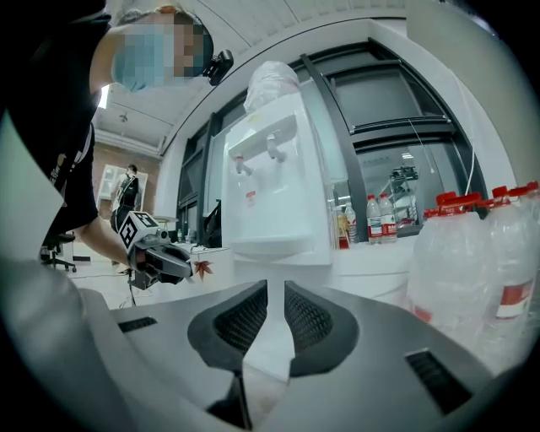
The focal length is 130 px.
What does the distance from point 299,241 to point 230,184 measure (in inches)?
11.19

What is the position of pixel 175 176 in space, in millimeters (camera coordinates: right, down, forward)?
(-1924, -775, 2155)

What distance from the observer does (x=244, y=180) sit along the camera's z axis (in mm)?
389

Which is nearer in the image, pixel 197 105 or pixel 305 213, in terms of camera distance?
pixel 305 213

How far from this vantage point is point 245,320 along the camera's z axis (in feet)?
0.228

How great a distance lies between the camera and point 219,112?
1887mm

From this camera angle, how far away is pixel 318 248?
0.232 metres

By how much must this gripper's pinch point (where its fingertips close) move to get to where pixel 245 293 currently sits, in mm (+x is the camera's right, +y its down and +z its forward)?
(-11, 1, -27)

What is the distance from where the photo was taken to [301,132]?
273 millimetres

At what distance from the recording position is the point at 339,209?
0.555 meters

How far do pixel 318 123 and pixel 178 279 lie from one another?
4.187ft

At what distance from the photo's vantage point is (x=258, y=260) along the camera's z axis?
29.4 cm

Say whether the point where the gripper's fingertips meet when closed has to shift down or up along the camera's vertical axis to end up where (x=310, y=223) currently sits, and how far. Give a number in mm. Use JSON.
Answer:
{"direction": "up", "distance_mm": 37}

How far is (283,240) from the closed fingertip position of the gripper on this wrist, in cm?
13.9

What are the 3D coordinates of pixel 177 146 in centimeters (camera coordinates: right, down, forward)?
(-203.3, -149.1, 219.1)

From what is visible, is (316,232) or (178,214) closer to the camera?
(316,232)

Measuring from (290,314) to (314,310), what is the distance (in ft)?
0.124

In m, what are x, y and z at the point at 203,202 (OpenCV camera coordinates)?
(-0.958, -0.186, 1.671)

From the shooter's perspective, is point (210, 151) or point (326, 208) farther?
point (210, 151)

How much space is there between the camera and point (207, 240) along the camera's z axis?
1037 millimetres

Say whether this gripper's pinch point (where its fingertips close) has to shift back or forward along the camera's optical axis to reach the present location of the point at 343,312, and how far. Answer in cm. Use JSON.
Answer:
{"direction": "back", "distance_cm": 5.2}

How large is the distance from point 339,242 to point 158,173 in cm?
410.3

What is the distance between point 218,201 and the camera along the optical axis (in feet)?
3.907

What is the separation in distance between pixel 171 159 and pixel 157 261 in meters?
2.925

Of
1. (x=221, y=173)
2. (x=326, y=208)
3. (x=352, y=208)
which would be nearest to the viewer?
(x=326, y=208)

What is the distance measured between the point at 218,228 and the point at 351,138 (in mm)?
1243

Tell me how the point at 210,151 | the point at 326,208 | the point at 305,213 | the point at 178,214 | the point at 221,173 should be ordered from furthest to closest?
the point at 178,214, the point at 210,151, the point at 221,173, the point at 305,213, the point at 326,208
